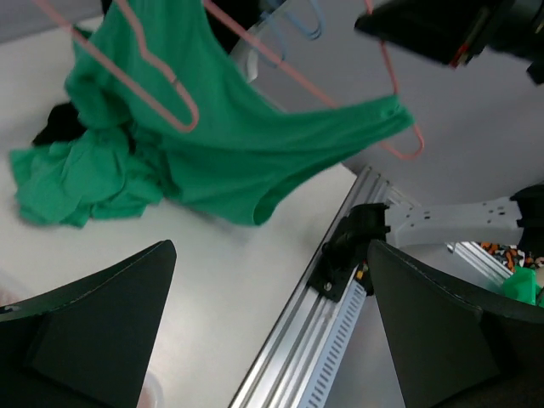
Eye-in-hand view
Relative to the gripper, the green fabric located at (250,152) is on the left.
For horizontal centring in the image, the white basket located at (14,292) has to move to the right.
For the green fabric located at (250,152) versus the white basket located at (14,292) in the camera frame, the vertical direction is up.
